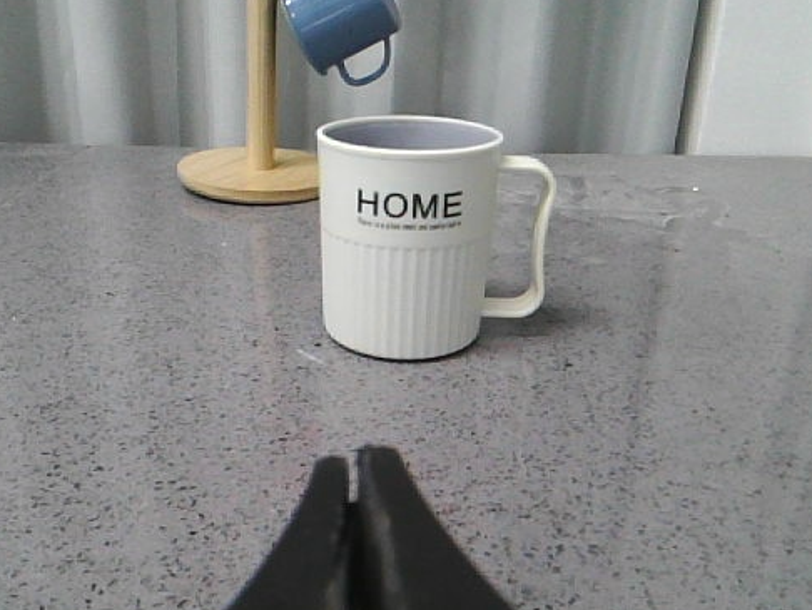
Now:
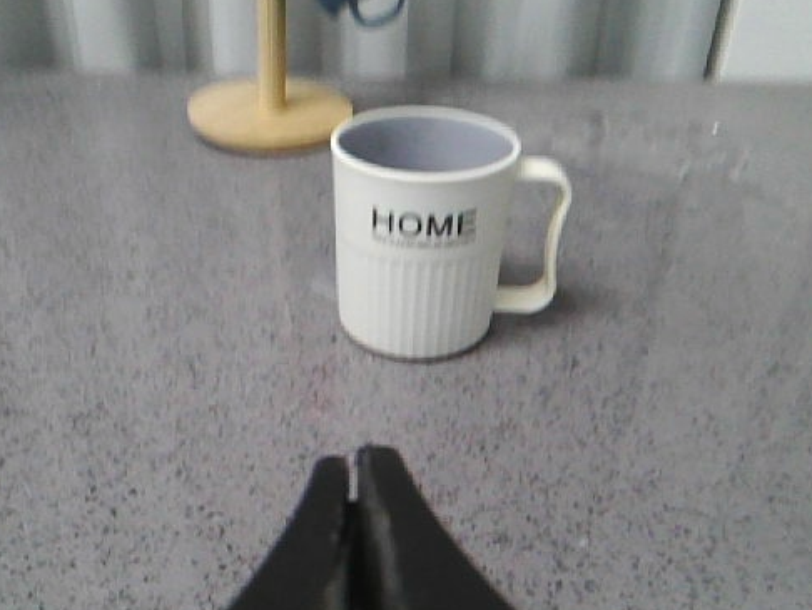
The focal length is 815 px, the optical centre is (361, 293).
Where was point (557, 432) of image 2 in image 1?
[551, 419]
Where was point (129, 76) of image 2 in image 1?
[123, 147]
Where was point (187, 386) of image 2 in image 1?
[164, 382]
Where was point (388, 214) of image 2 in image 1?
[373, 195]
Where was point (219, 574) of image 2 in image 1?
[189, 538]
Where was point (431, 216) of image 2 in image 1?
[417, 196]
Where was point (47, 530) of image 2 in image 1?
[3, 501]
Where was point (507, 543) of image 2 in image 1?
[502, 513]
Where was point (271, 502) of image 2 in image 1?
[248, 477]
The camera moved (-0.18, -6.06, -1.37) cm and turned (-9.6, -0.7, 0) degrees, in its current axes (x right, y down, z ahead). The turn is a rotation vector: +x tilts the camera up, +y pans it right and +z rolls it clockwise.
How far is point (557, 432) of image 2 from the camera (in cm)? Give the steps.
In image 1: (551, 419)
Lens distortion: small
Without the rotation = (551, 419) rotated by (9.6, 0.7, 0) degrees = (559, 282)
Shift in y = 282 - 432 = -150 px
Pixels from centre = 282 - 293 = -11 px
Depth = (focal length * move down - pixels from centre * move ahead) / shift = (815 * (-6.06) - (-11) * (-1.37)) / (-150) = (-4938.9 - 15.07) / (-150) = -4953.97 / (-150) = 33.0 cm
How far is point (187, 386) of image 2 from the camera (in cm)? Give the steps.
In image 1: (164, 382)
Lens distortion: small
Without the rotation = (164, 382) rotated by (9.6, 0.7, 0) degrees = (175, 245)
Shift in y = 245 - 386 = -141 px
Pixels from centre = 245 - 293 = -48 px
Depth = (focal length * move down - pixels from centre * move ahead) / shift = (815 * (-6.06) - (-48) * (-1.37)) / (-141) = (-4938.9 - 65.76) / (-141) = -5004.66 / (-141) = 35.5 cm
